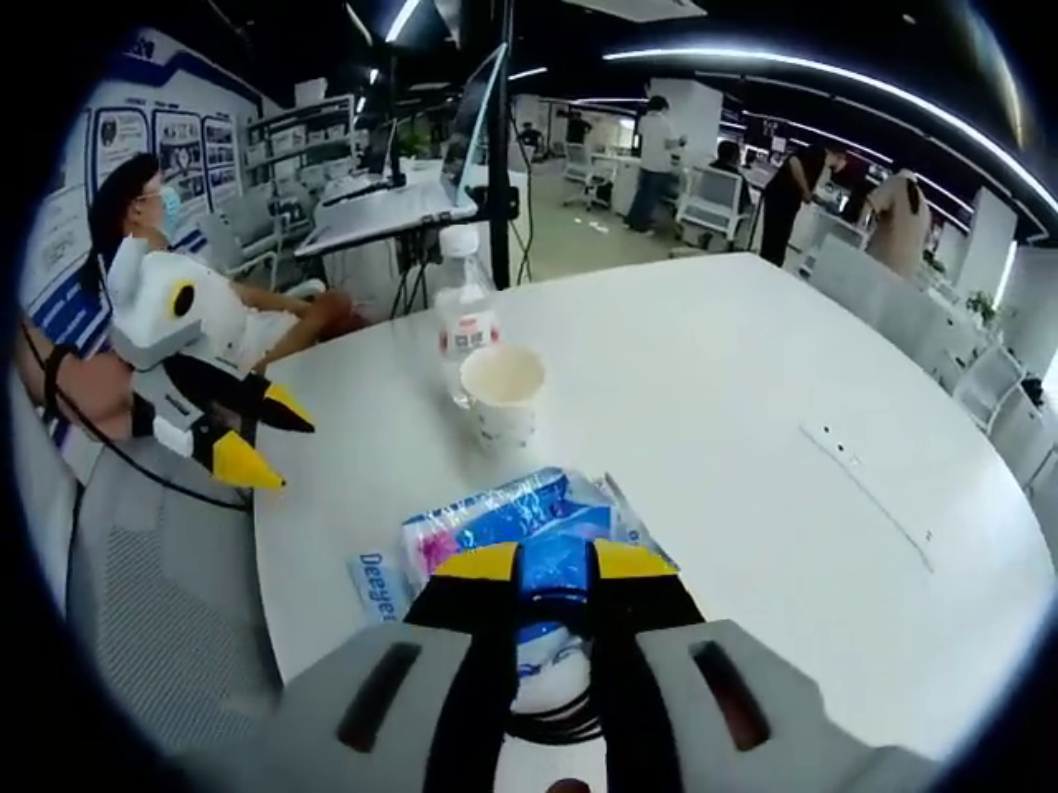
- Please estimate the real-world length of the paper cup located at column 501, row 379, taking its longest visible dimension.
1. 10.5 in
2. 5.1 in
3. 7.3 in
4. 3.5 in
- 4. 3.5 in
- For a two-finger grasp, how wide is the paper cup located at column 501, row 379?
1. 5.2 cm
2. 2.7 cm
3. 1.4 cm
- 1. 5.2 cm
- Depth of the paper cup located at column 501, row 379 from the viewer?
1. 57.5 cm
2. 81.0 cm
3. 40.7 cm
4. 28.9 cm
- 4. 28.9 cm
